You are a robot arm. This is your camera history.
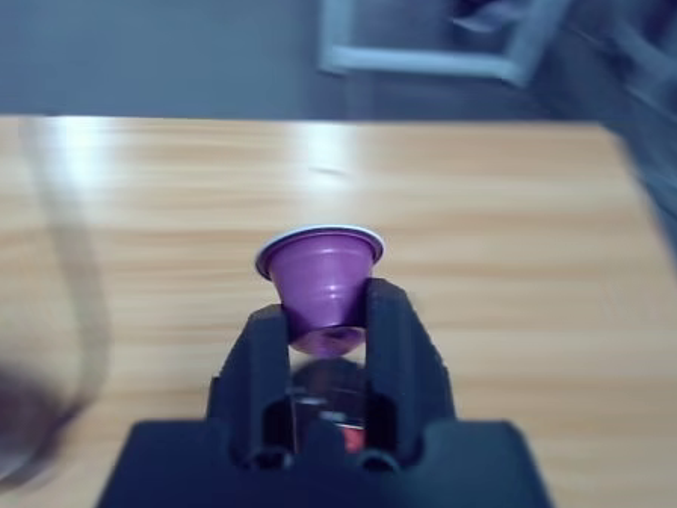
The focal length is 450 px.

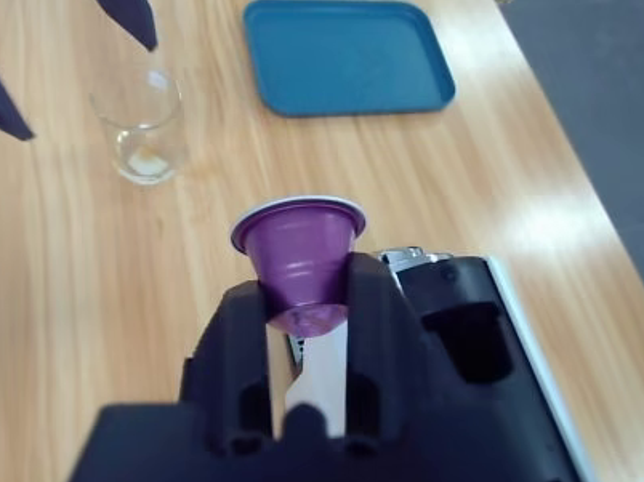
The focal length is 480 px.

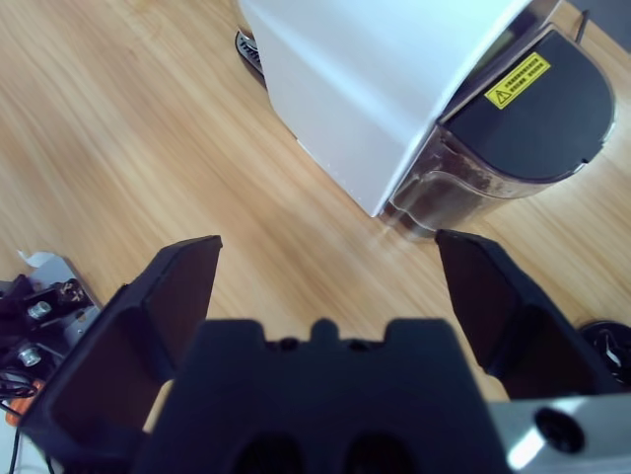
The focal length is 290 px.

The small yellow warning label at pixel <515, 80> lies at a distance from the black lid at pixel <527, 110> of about 1.9 cm.
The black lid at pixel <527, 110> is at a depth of 15.9 cm.
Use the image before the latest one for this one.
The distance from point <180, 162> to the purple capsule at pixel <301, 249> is 38.9 cm.
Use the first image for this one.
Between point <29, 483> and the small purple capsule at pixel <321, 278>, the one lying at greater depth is point <29, 483>.
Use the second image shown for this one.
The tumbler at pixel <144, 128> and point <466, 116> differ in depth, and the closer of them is the tumbler at pixel <144, 128>.
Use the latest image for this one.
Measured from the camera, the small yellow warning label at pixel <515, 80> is 16.3 cm away.
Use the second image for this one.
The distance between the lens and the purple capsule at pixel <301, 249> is 12.0 cm.
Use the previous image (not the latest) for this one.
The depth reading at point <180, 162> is 47.6 cm.
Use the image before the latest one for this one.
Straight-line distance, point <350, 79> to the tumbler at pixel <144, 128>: 27.1 cm.
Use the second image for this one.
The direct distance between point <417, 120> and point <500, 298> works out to 38.2 cm.
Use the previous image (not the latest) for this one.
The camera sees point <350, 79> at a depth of 58.9 cm.
